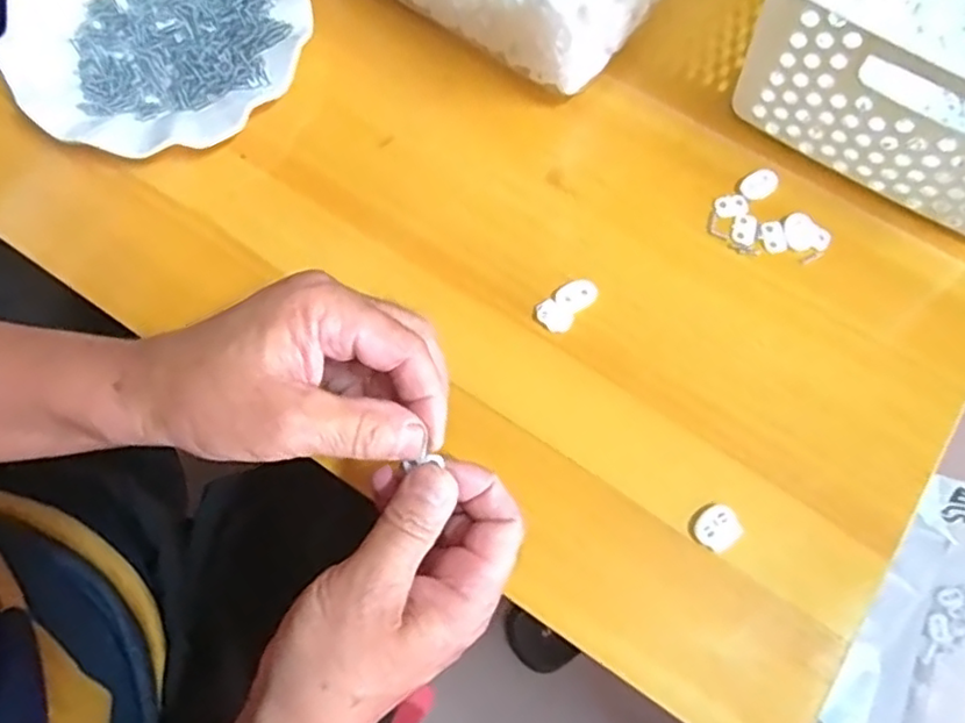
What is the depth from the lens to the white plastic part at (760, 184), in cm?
41.9
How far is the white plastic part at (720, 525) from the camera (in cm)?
35.4
